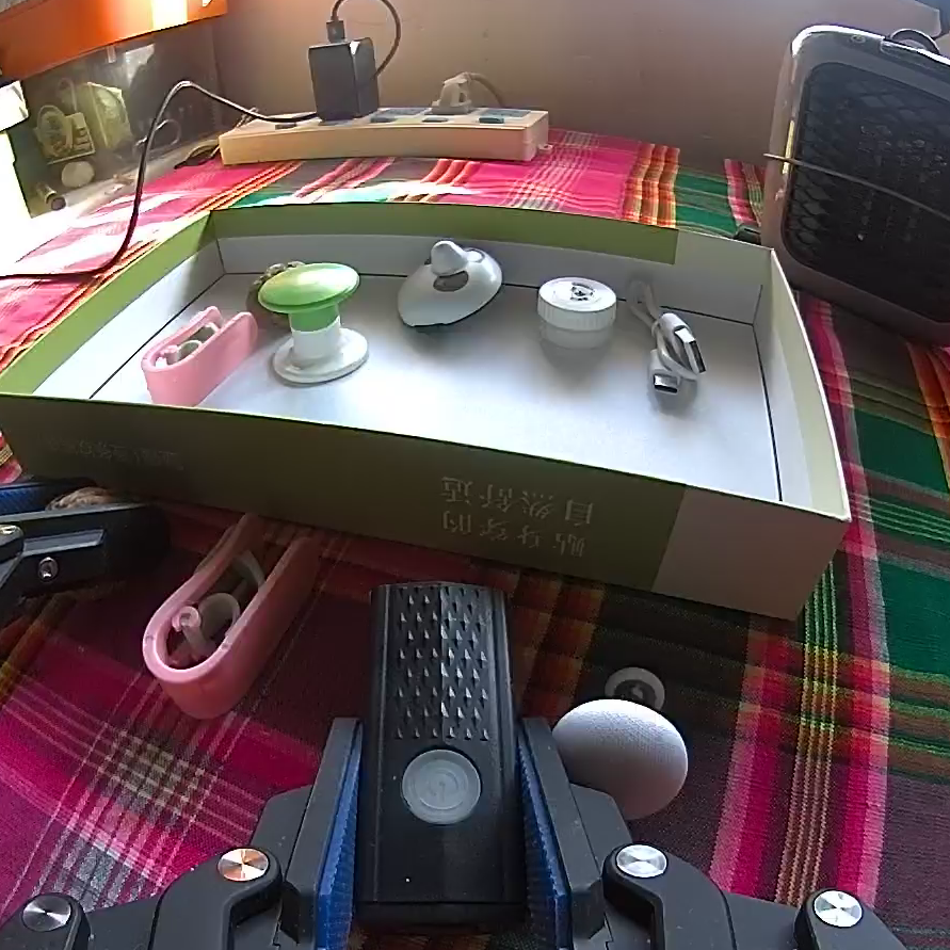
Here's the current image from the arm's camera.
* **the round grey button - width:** 13 millimeters
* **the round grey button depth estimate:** 102 millimeters
